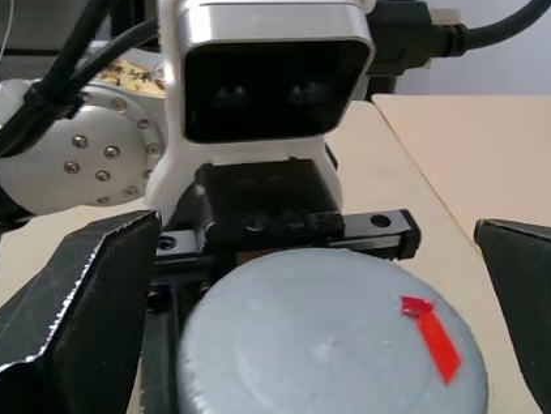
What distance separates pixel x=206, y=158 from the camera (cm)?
about 14.4cm
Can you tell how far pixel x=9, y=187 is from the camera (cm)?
about 20.0cm
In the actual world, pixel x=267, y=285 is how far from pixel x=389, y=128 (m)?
about 0.556m
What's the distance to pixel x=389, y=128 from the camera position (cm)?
about 62.3cm
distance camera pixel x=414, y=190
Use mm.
about 523mm
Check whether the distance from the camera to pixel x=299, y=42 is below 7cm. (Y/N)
N
